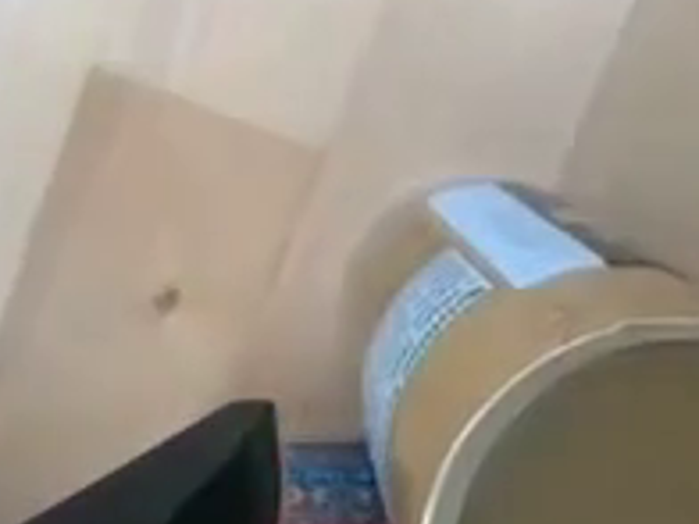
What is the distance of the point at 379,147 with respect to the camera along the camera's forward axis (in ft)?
0.772

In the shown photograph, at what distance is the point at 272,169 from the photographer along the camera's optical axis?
0.234m

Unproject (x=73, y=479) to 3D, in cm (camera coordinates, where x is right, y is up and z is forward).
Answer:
(-5.6, -4.5, 24.5)

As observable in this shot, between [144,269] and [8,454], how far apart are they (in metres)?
0.047

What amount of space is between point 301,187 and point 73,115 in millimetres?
46

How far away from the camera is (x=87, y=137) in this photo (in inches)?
9.01

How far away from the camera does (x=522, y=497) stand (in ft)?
0.439

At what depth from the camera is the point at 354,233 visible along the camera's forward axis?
0.239m

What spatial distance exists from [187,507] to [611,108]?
177mm

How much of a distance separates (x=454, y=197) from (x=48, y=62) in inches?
3.20

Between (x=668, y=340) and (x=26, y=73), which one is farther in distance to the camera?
(x=26, y=73)

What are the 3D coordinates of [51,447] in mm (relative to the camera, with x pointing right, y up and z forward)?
(-60, -38, 243)

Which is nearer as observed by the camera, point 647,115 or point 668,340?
point 668,340

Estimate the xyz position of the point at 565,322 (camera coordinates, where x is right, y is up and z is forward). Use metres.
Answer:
(0.026, -0.007, 0.134)

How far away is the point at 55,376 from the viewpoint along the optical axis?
23.9 cm

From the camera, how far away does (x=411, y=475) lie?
0.142 m

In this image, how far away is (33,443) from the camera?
0.242m

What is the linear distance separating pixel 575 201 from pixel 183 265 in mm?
82

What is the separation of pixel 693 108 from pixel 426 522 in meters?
0.140

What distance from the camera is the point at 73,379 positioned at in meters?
0.240
